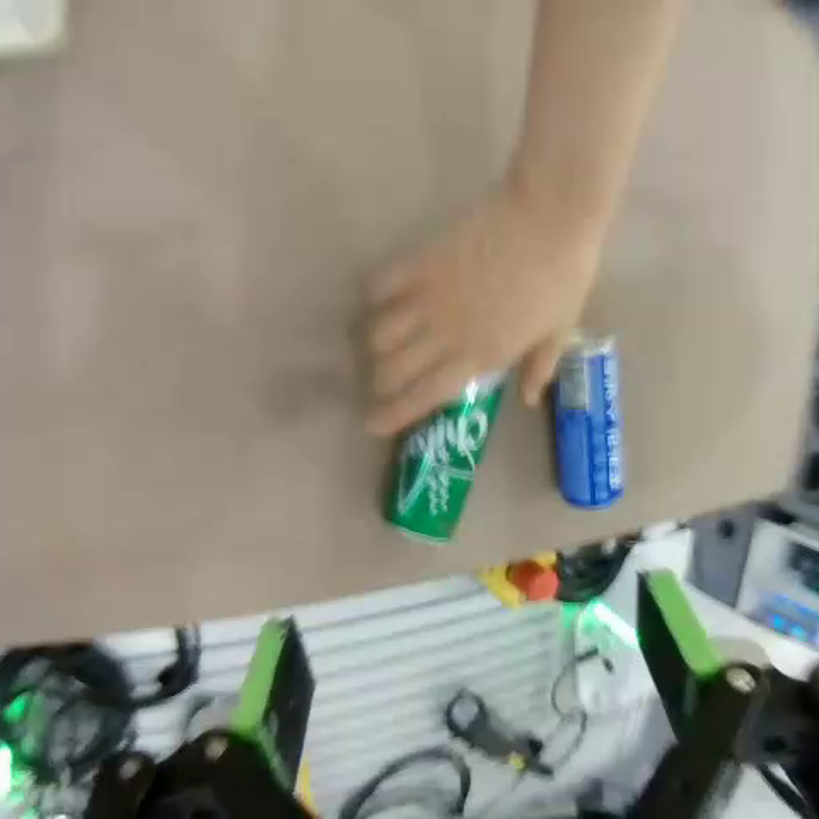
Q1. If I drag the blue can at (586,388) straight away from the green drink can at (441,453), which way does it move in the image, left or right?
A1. Right

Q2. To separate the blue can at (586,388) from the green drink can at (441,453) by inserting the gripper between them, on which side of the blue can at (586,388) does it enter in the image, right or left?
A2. Left

